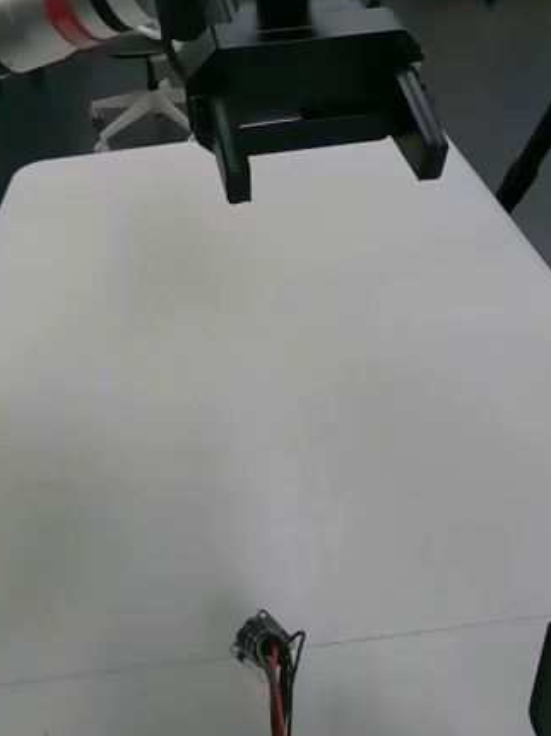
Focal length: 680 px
the bare table at (259, 416) depth estimate - 26.0 in
depth reading for the socket at (259, 641) - 16.6 in
camera-to-surface at (449, 24) distance - 143.6 in
estimated depth of the surface at (500, 308) - 29.7 in
